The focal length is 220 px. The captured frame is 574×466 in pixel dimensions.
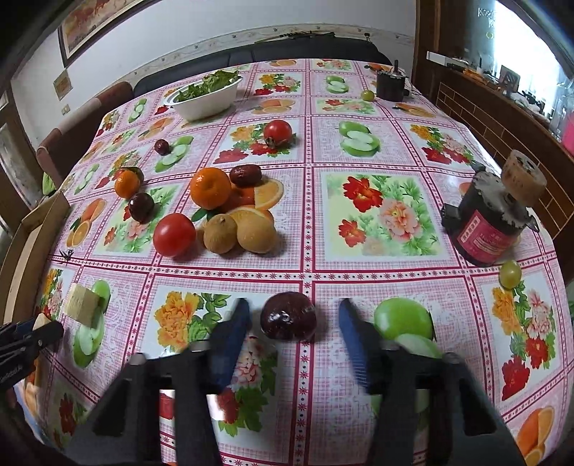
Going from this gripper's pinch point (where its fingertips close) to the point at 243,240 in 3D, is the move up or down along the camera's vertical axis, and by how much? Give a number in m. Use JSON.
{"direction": "up", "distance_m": 0.041}

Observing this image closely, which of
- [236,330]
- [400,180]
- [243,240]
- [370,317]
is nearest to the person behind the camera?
[236,330]

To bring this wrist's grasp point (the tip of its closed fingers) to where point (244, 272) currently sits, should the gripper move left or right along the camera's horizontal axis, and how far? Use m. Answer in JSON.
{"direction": "left", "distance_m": 0.034}

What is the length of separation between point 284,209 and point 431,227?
0.123 m

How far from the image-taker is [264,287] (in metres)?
0.140

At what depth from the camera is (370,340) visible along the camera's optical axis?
0.267 ft

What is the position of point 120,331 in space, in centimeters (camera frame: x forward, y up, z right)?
(12.2, -6.4, -13.2)

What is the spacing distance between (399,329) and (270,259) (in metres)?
0.096

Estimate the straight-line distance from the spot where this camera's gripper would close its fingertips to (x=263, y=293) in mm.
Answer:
23

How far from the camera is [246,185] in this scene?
0.638 ft

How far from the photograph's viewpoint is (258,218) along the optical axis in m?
0.147

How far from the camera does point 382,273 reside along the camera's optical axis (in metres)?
0.138

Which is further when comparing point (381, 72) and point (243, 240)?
point (381, 72)

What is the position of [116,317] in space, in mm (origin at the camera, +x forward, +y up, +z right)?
(128, -57, -142)

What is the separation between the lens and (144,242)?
0.562ft

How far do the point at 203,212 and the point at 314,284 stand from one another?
0.118 m

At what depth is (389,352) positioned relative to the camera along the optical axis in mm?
72

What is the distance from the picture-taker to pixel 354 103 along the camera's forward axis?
0.312 m

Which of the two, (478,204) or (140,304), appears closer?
(478,204)

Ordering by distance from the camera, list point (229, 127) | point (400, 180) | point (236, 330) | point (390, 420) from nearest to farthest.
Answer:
point (390, 420) < point (236, 330) < point (400, 180) < point (229, 127)

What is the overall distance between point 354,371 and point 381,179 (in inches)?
6.54

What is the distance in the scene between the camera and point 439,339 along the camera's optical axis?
10.6 centimetres

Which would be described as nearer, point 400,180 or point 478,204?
point 478,204

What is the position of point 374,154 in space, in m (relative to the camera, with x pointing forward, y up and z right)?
(0.216, 0.101, 0.089)

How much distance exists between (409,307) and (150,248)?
0.207 m

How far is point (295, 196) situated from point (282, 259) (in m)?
0.062

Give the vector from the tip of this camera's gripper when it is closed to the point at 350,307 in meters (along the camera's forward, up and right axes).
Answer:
(-0.020, 0.005, 0.029)
